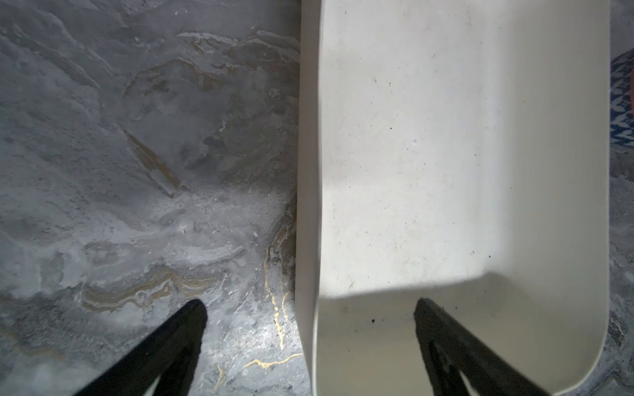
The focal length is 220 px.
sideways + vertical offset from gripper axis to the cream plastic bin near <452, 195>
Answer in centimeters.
Move 14.9 cm to the right and 2.3 cm down.
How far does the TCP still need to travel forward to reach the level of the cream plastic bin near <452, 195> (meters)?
0.140 m forward.
